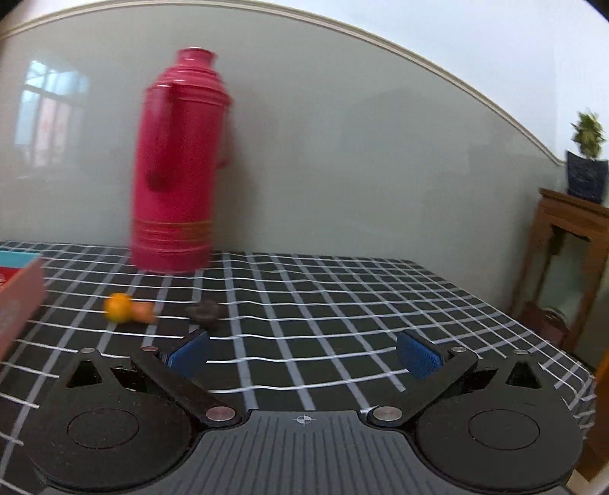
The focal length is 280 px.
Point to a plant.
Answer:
(589, 136)

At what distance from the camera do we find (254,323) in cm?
31.8

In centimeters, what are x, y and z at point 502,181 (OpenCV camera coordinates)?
(69.2, -28.3, 78.6)

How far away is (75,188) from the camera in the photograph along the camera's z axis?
0.425 metres

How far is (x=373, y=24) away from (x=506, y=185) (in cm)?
69.4

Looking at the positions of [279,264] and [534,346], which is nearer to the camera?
[534,346]

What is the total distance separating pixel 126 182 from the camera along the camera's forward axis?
46.4cm

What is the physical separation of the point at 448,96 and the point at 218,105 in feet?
2.090

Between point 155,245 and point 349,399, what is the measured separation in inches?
13.55

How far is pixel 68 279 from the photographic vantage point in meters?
0.310

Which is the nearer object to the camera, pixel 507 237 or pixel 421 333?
pixel 421 333

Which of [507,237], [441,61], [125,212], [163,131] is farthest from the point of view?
[507,237]

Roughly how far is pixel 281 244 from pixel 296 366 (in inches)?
14.86

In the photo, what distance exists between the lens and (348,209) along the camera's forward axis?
631 mm

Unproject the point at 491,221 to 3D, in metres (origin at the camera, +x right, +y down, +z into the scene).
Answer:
(0.637, -0.142, 0.813)

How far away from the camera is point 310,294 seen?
426 mm

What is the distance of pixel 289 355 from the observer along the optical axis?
27.3 cm

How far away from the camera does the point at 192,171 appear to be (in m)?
0.380

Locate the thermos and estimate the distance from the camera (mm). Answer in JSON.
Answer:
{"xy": [179, 168], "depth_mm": 363}
